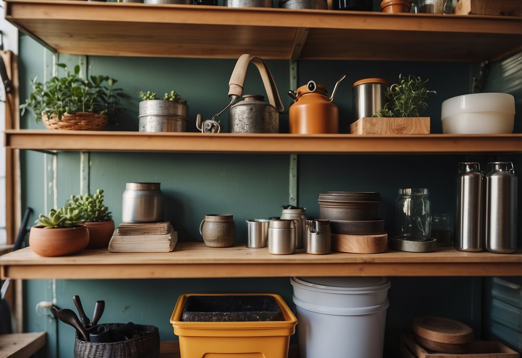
Input: Find the depth of the white ceramic bowl at pixel (478, 114). Answer in cm. Digits only.
Output: 116.0
Input: Find the depth of the vintage metal teapot at pixel (250, 106). Answer in cm. Digits only.
Output: 116.1
Input: Find the depth of the wooden planter box. Answer in cm. Digits only.
Output: 113.7
